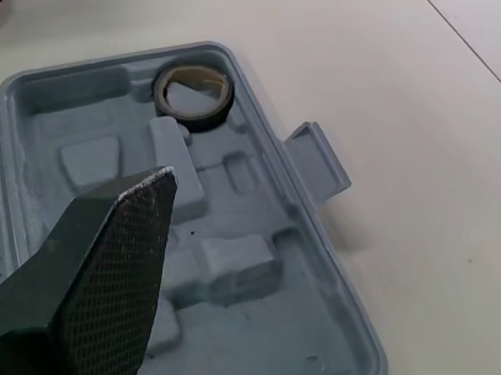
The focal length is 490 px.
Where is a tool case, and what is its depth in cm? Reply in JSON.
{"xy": [264, 347], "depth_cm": 19.7}
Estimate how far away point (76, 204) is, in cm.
7.5
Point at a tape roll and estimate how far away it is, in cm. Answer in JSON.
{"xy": [197, 76], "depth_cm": 27.3}
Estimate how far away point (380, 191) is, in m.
0.258
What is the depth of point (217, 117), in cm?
25.7
